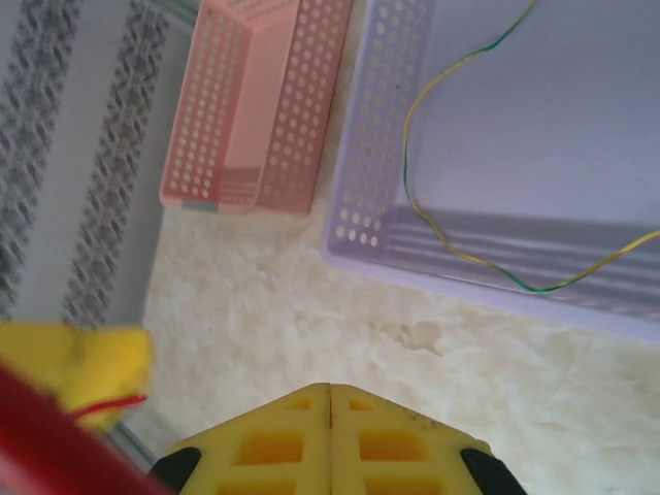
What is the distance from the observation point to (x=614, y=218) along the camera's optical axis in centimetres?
26.8

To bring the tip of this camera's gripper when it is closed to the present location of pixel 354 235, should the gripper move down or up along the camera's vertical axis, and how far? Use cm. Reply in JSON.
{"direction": "up", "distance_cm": 4.9}

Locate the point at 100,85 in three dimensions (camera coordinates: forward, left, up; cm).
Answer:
(65.8, 37.6, 27.3)

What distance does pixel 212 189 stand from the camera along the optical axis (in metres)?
0.577

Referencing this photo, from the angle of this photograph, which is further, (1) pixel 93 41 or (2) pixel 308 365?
(1) pixel 93 41

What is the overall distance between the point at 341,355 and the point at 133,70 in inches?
24.22

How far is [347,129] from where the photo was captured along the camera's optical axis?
0.329m

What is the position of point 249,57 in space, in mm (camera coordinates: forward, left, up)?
(584, 118, 282)

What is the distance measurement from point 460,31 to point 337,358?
328 mm

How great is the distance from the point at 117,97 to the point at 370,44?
52.9cm

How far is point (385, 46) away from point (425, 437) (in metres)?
0.349

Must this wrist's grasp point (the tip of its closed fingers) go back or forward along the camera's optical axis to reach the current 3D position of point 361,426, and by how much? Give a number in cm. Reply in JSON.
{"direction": "back", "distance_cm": 2.2}

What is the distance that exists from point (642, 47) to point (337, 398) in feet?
1.076

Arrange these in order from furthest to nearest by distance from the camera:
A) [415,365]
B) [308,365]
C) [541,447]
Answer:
[308,365]
[415,365]
[541,447]

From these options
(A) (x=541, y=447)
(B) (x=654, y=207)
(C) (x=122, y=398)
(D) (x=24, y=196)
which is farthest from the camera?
(D) (x=24, y=196)

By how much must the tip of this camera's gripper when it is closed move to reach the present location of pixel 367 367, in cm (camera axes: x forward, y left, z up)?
(28.6, -3.4, -7.3)

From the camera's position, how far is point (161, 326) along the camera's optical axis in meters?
0.642

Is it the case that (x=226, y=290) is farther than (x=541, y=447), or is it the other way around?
(x=226, y=290)

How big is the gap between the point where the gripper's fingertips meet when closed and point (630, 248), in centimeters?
22.7

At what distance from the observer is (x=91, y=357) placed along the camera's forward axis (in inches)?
7.41

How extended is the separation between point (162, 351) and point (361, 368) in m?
0.382

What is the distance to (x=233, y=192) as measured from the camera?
0.562 metres

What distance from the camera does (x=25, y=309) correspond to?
2.025 ft

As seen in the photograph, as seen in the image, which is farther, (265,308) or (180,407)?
(180,407)

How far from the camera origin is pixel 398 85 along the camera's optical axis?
36.4 centimetres

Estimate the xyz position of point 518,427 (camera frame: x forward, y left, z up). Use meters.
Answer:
(0.289, -0.135, -0.126)

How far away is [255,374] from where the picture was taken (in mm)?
480
